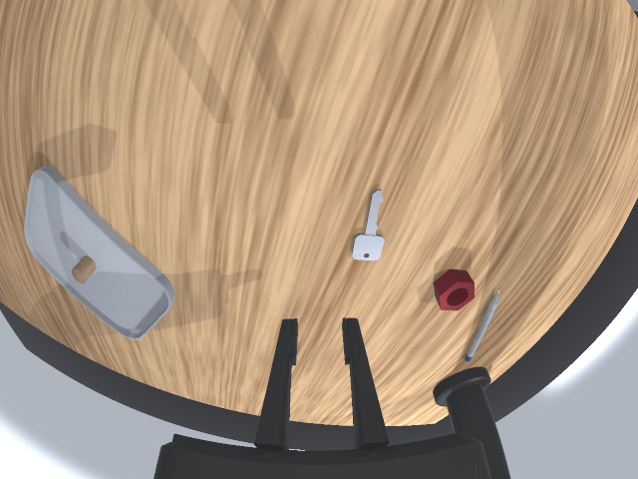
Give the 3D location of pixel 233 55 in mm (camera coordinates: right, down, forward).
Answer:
(-48, -105, 123)

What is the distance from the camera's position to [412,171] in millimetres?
162

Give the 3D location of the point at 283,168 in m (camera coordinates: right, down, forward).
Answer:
(-0.022, -0.044, 0.161)

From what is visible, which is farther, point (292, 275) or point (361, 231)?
point (292, 275)

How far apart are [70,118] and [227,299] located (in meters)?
0.206

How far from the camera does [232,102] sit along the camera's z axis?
0.138 meters

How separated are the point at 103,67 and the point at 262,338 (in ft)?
0.888

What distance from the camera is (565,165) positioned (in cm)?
15.1

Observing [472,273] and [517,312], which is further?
[517,312]

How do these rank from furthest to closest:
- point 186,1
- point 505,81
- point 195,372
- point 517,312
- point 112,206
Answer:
1. point 195,372
2. point 517,312
3. point 112,206
4. point 505,81
5. point 186,1

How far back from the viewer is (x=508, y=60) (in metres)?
0.116

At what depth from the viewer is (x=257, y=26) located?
0.114 metres

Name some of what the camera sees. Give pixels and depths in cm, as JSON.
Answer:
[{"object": "pen", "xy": [482, 326], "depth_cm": 24.1}, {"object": "nut", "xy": [452, 283], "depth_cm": 19.4}, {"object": "tray", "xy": [77, 239], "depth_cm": 18.4}, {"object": "cylinder", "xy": [84, 269], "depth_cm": 18.3}, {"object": "key", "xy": [370, 237], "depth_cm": 18.4}]

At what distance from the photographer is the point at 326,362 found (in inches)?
10.77

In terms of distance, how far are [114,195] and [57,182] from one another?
65 mm

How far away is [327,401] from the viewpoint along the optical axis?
33.3 cm

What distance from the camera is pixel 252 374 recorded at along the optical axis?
0.291 meters

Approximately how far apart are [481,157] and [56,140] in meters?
0.331
